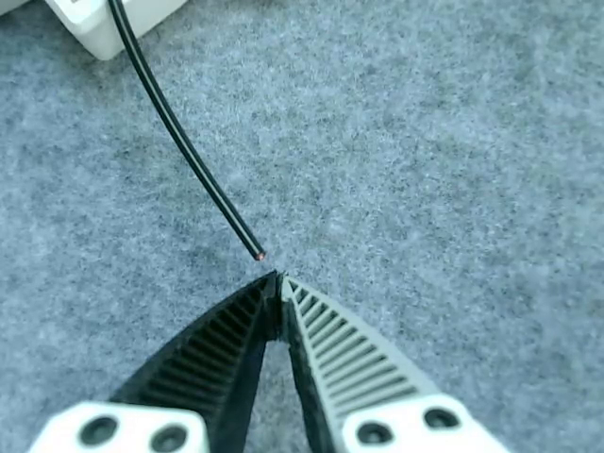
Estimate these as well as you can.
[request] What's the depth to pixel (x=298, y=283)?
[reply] 122 millimeters
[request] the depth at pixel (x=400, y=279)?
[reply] 152 millimeters
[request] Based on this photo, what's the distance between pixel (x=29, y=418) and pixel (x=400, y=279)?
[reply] 136 millimeters
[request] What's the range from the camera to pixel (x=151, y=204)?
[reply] 155 millimeters
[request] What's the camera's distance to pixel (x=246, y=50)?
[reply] 163 millimeters
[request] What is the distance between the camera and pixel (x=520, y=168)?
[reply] 157 millimeters
